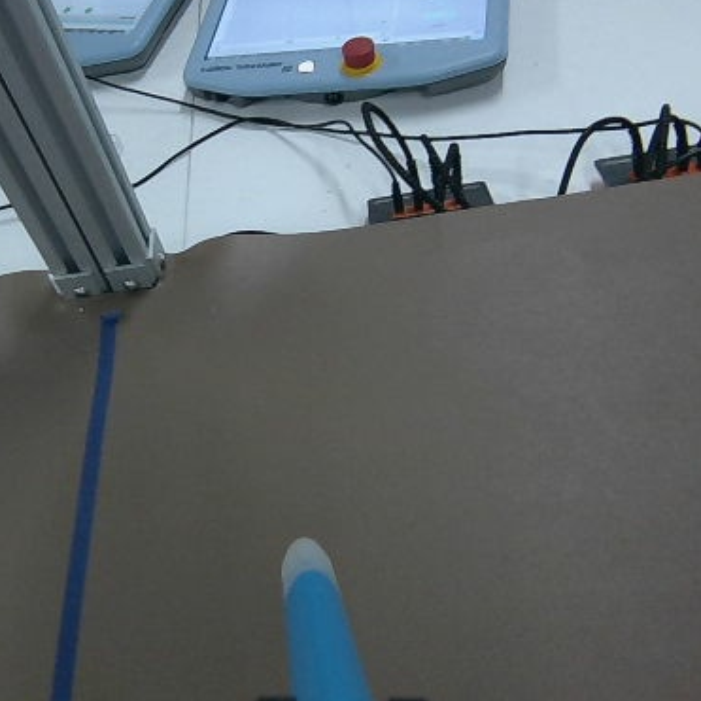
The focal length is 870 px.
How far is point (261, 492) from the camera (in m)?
0.454
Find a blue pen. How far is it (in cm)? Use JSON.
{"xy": [331, 692], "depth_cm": 17.0}
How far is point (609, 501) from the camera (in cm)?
41.4
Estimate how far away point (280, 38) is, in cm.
83.6
